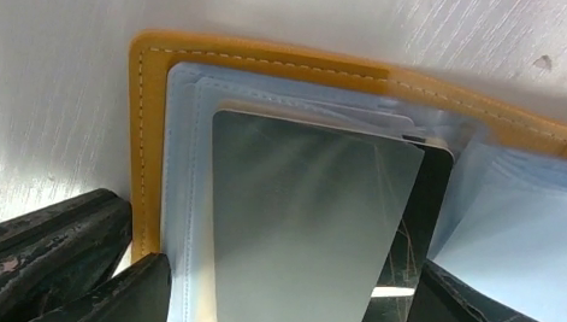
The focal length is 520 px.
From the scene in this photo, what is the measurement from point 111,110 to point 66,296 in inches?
1.79

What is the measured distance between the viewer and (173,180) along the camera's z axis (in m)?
0.128

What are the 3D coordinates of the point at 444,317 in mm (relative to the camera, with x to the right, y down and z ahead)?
(32, 31, 101)

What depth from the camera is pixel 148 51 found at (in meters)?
0.114

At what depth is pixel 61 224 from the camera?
0.397 feet

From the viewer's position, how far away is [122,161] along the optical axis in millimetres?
137

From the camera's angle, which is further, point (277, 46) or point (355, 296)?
point (355, 296)

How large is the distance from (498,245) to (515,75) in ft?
0.136

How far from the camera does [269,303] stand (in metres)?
0.141

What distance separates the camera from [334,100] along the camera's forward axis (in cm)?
11.4

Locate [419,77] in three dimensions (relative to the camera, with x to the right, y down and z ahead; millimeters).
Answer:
(29, -18, 114)

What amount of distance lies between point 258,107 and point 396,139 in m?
0.031

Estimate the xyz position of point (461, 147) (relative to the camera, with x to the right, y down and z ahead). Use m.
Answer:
(0.039, -0.003, 0.115)

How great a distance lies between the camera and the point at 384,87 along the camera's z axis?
0.372 feet

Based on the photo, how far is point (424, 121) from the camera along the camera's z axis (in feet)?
0.374

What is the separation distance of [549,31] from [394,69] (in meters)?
0.032

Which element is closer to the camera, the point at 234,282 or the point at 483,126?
the point at 483,126

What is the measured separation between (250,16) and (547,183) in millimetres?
75

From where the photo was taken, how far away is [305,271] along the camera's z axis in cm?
13.3
